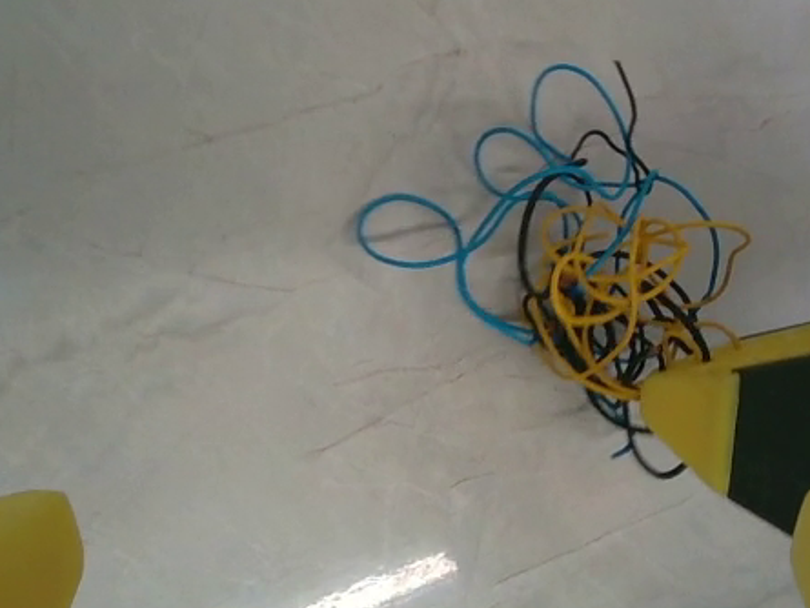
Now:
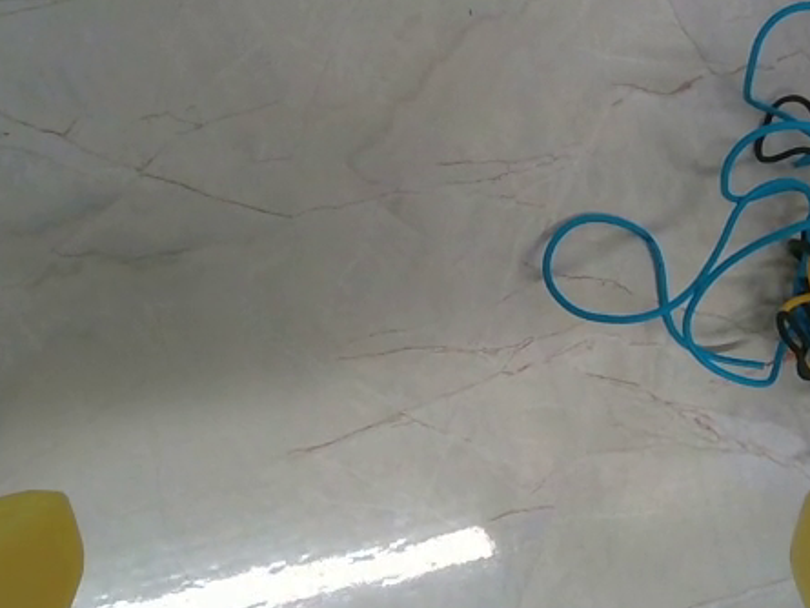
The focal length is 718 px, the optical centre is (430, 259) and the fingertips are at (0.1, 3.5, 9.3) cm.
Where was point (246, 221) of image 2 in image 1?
[262, 297]
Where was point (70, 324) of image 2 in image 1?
[155, 383]
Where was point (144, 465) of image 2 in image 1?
[214, 475]
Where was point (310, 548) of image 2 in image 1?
[333, 523]
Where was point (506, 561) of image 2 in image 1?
[466, 516]
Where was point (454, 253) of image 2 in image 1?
[401, 303]
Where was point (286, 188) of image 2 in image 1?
[286, 272]
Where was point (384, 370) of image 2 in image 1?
[365, 389]
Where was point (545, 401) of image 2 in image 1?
[478, 397]
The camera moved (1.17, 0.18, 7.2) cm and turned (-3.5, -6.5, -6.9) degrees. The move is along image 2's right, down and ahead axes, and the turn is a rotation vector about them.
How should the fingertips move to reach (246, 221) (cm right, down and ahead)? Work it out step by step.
Same point in image 1: (262, 297)
Lens distortion: small
Corrected for the turn = (262, 297) rotated by (3.5, 6.5, 6.9) degrees = (345, 238)
Shift in x = 345 - 246 = 99 px
Pixels from centre = 345 - 430 = -85 px
Depth = (focal length × move right - pixels from centre × move ahead) / shift = (718 × 1.17 - (-85) × 7.2) / 99 = (840.06 - (-612)) / 99 = 1452.06 / 99 = 14.7 cm
Right of the camera = (x - centre x) × depth / focal length = (246 - 430) × 14.7 / 718 = -3.8 cm
Down from the camera = (y - centre y) × depth / focal length = (221 - 259) × 14.7 / 718 = -0.8 cm
From the fingertips = (right, down, depth) - fingertips = (-3.8, -0.8, 14.7) - (0.1, 3.5, 9.3) = (-3.9, -4.3, 5.4) cm
Between the fingers? no
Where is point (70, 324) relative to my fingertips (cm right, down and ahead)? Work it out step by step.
Same point in image 1: (155, 383)
Lens distortion: small
Corrected for the turn = (155, 383) rotated by (3.5, 6.5, 6.9) degrees = (237, 307)
Shift in x = 237 - 70 = 167 px
Pixels from centre = 237 - 430 = -193 px
Depth = (focal length × move right - pixels from centre × move ahead) / shift = (718 × 1.17 - (-193) × 7.2) / 167 = (840.06 - (-1389.6)) / 167 = 2229.66 / 167 = 13.4 cm
Right of the camera = (x - centre x) × depth / focal length = (70 - 430) × 13.4 / 718 = -6.7 cm
Down from the camera = (y - centre y) × depth / focal length = (324 - 259) × 13.4 / 718 = 1.2 cm
From the fingertips = (right, down, depth) - fingertips = (-6.7, 1.2, 13.4) - (0.1, 3.5, 9.3) = (-6.8, -2.3, 4.1) cm
Between the fingers? no
